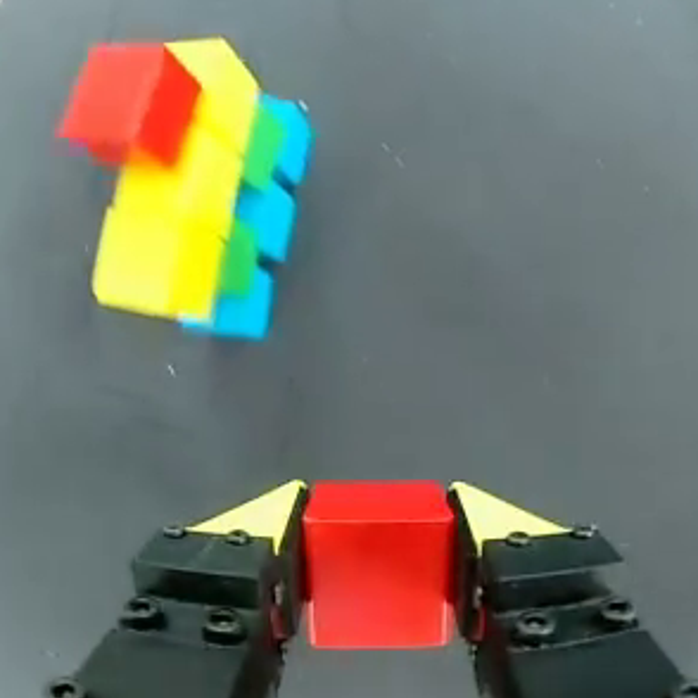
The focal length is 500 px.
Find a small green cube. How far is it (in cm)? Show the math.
Position in the image: (240, 259)
Endpoints: (234, 295), (245, 225)
Apparent size = √((245 − 234)² + (295 − 225)²) = 71 px
True size ≈ 2.8 cm
Distance from the camera = focal length × true size ÷ apparent size = 500 × 2.8 ÷ 71 = 19.7 cm
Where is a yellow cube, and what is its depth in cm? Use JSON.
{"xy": [229, 89], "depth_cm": 15.6}
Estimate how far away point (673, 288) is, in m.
0.21
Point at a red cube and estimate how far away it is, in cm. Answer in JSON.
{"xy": [378, 537], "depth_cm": 9.1}
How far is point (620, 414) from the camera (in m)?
0.20
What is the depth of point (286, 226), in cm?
22.6
